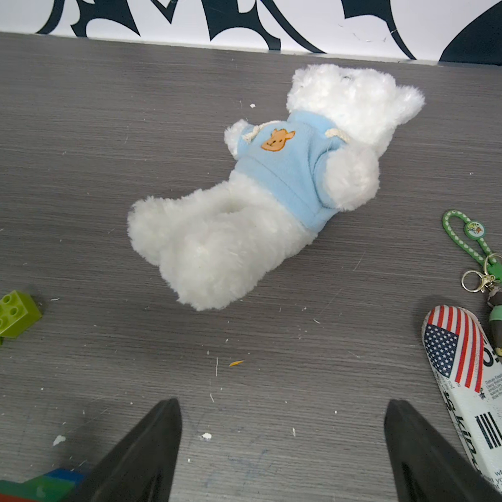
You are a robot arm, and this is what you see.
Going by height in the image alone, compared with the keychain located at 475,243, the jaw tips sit lower.
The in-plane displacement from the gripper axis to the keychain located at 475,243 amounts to 21.8 cm to the right and 5.0 cm down.
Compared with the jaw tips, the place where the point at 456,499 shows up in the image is lower.
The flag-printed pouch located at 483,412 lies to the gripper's right.
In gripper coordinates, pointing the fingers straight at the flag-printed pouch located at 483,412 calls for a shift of 16.5 cm to the right and 13.2 cm down.
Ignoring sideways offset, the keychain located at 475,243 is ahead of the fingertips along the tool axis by 23.9 cm.
